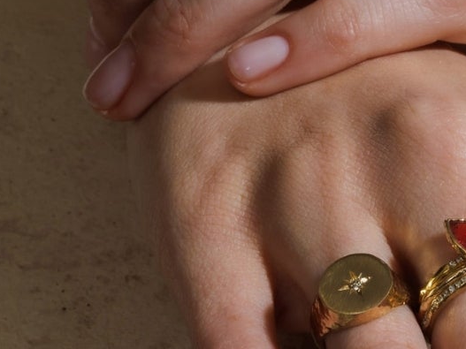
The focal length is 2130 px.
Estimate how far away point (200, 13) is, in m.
0.38
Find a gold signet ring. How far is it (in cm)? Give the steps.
Location: (355, 293)
Endpoints: (310, 320), (393, 272)
Apparent span = √((393 − 310)² + (320 − 272)²) = 96 px
Physical span ≈ 1.6 cm
Distance from the camera = focal length × physical span / apparent span = 2130 × 1.6 / 96 = 35.5 cm
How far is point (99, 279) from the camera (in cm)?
39.4
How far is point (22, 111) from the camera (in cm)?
42.1
